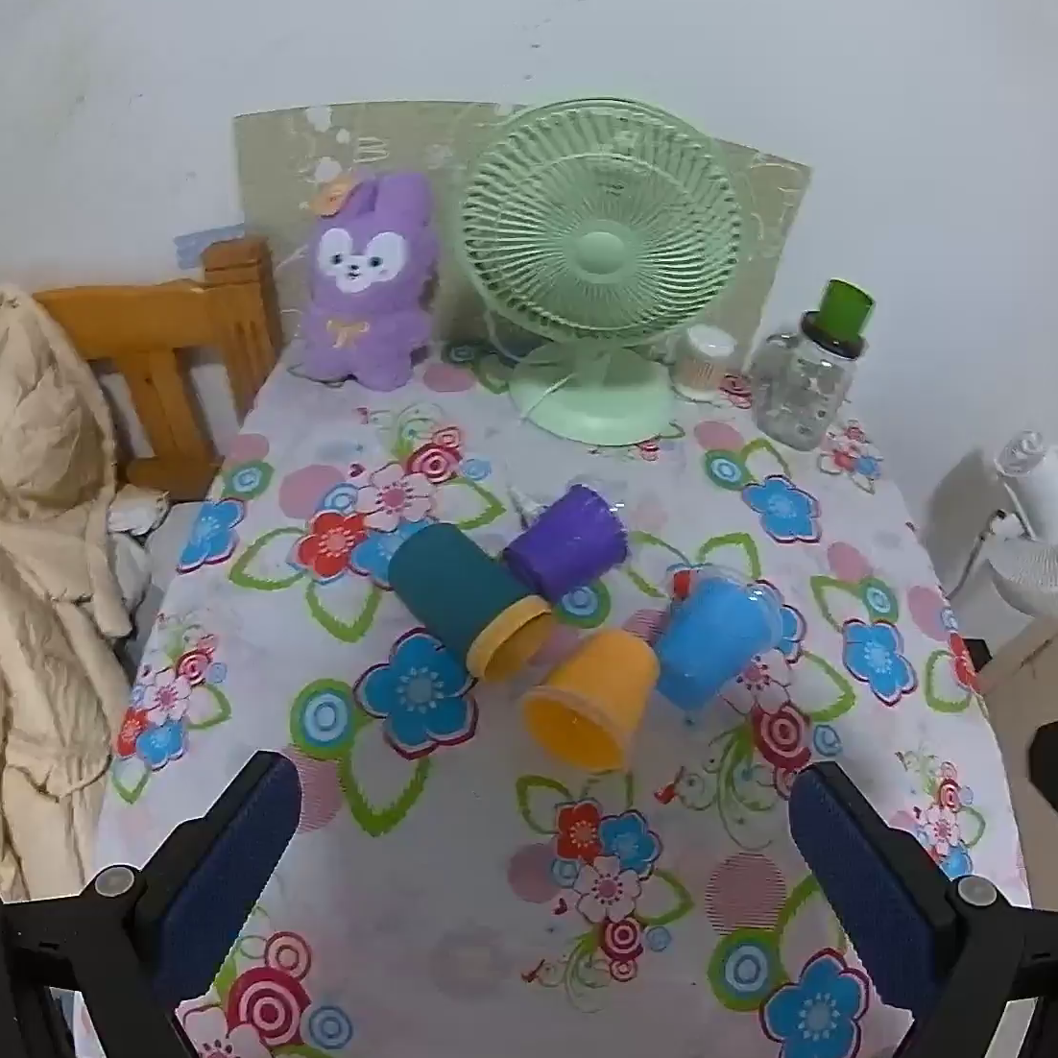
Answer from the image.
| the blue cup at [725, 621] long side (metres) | 0.10 |
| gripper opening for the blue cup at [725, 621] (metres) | 0.06 |
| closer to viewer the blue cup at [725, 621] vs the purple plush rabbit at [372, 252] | blue cup |
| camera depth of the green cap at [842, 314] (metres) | 0.48 |
